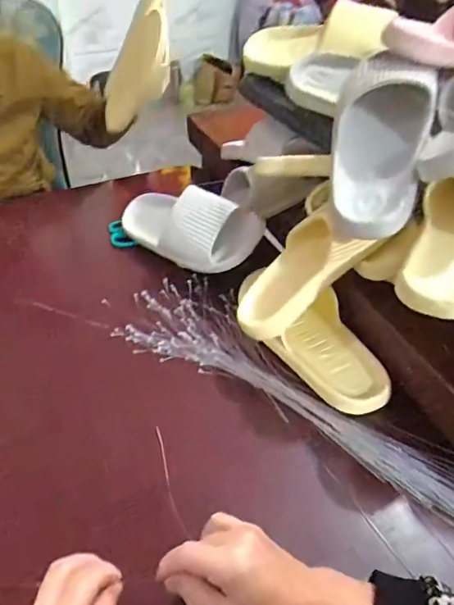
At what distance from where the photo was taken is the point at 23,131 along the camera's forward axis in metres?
1.137

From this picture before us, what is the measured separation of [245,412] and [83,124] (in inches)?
35.17

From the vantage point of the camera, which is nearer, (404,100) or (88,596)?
(88,596)

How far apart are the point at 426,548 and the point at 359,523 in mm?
62

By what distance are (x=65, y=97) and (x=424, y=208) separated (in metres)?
0.933

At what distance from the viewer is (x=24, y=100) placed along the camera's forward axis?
110.1cm

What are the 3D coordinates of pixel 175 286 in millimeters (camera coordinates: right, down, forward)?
(-80, -25, 754)

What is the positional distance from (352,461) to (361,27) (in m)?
0.561

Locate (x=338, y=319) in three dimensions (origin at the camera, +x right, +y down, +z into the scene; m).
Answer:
(0.148, 0.022, 0.643)

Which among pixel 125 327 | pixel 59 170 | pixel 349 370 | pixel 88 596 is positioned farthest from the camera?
pixel 59 170

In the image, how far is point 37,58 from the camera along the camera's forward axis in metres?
1.078

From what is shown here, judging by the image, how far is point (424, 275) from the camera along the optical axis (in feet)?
1.619

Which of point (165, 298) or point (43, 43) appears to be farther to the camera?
point (43, 43)

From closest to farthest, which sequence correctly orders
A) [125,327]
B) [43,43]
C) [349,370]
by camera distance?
1. [349,370]
2. [125,327]
3. [43,43]

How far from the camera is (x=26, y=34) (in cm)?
139.6

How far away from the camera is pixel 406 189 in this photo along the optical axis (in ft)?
1.642

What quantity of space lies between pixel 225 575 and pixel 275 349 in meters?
0.303

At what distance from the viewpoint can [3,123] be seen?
1.096 metres

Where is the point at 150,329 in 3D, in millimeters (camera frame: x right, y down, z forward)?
(-108, 38, 683)

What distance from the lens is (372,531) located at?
1.525 ft

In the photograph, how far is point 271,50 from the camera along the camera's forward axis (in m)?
0.760

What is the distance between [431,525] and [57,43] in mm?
1549

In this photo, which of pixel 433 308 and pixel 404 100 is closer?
pixel 433 308
